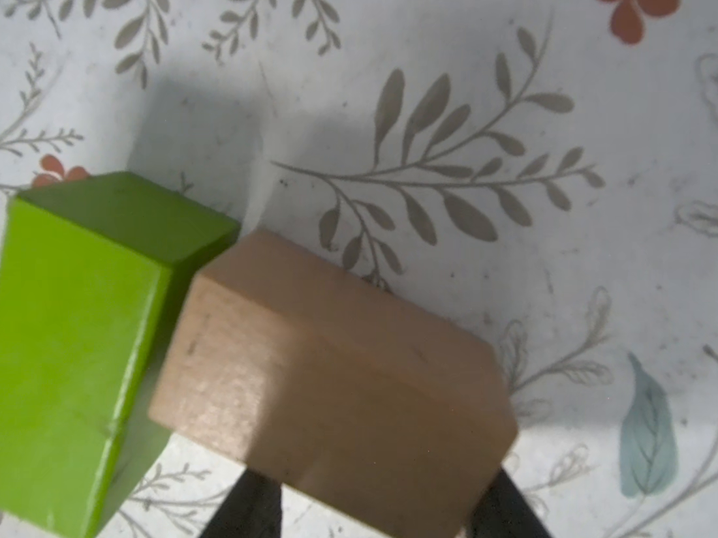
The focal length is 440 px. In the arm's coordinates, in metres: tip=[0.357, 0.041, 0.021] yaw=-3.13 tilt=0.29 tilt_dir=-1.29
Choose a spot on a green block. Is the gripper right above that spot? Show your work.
Green block: at (76, 357)
Where the gripper would land: (380, 475)
Error right in the image ~ -0.053 m
Error up in the image ~ 0.032 m
Image right, in the arm's axes = (cos(yaw), sin(yaw)) = (cos(-3.13), sin(-3.13)) = (-1.000, -0.012)
Image up, in the arm's axes = (-sin(yaw), cos(yaw)) = (0.012, -1.000)
Move = error right * image right + error up * image up = -0.053 * (-1.000, -0.012) + 0.032 * (0.012, -1.000) = (0.053, -0.031) m
Goal = tip + move = (0.357, 0.041) + (0.053, -0.031) = (0.410, 0.010) m
Length of the move = sqrt(0.053**2 + (-0.031)**2) = 0.061 m
Lined up (within 0.02 m)? 0.061 >= 0.02, so no
